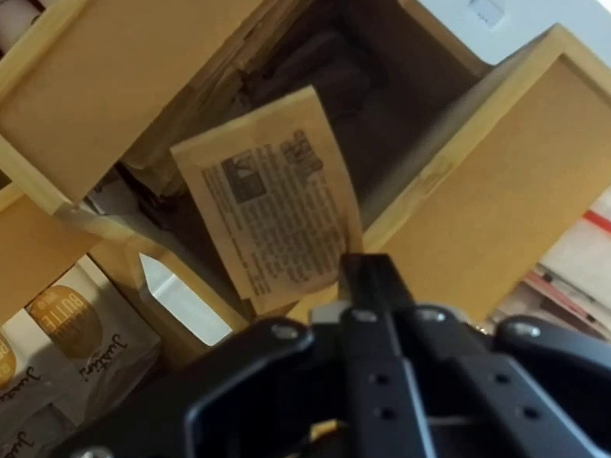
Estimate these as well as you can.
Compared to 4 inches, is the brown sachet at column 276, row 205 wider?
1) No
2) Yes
1) No
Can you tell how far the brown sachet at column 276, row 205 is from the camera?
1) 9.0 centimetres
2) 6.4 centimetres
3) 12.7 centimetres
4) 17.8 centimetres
4) 17.8 centimetres
